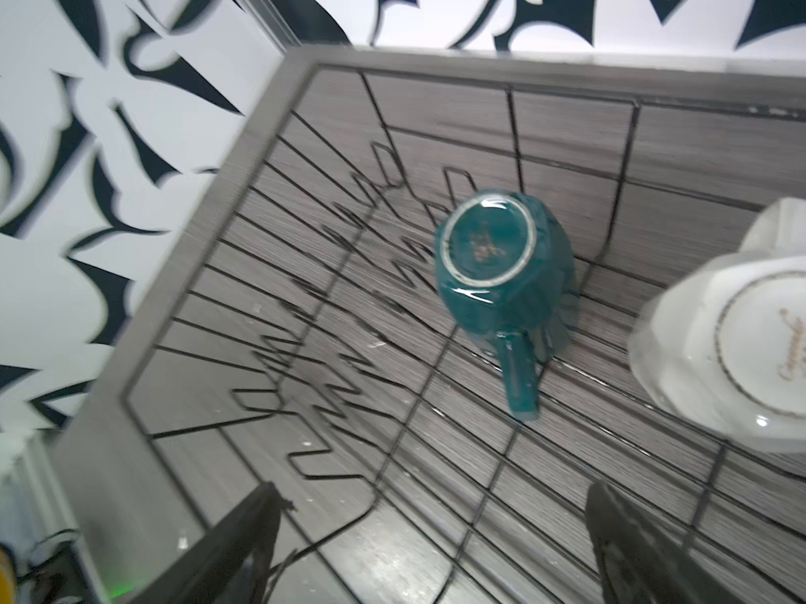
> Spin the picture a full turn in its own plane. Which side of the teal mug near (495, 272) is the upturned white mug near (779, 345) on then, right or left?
Right.
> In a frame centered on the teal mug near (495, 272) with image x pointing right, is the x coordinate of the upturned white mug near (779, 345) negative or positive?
Positive.
